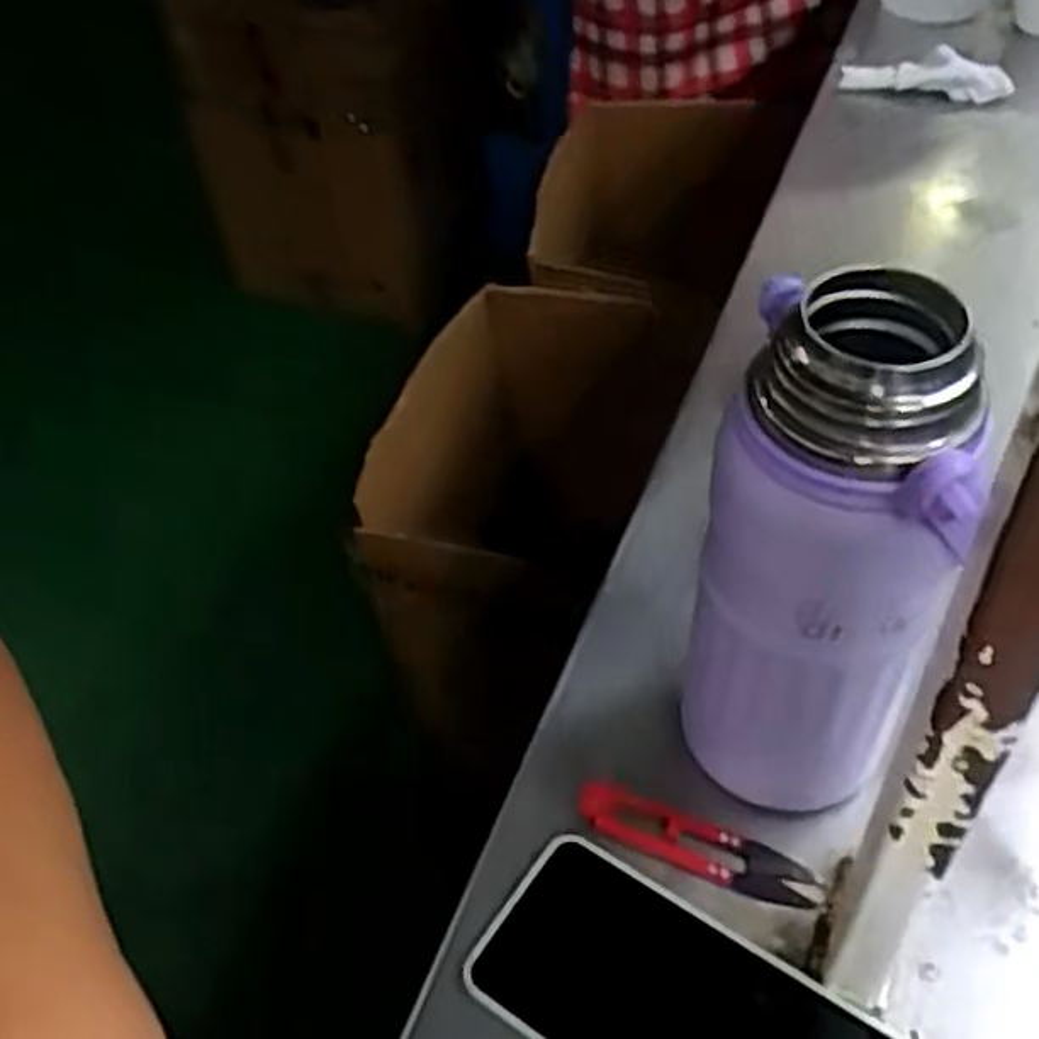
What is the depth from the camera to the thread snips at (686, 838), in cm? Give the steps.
Edge pixels: (578, 798), (824, 899)
Real size across the line of sight ≈ 11.1 cm
Apparent size = √((824 - 578)² + (899 - 798)²) = 266 px
Focal length ≈ 1080 px
Depth = focal length · real size / apparent size = 1080 · 11.1 / 266 = 45.1 cm
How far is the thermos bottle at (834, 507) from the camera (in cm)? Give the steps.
Edge pixels: (903, 269), (768, 810)
Real size across the line of sight ≈ 20.4 cm
Apparent size = √((903 - 768)² + (810 - 269)²) = 558 px
Depth = focal length · real size / apparent size = 1080 · 20.4 / 558 = 39.5 cm
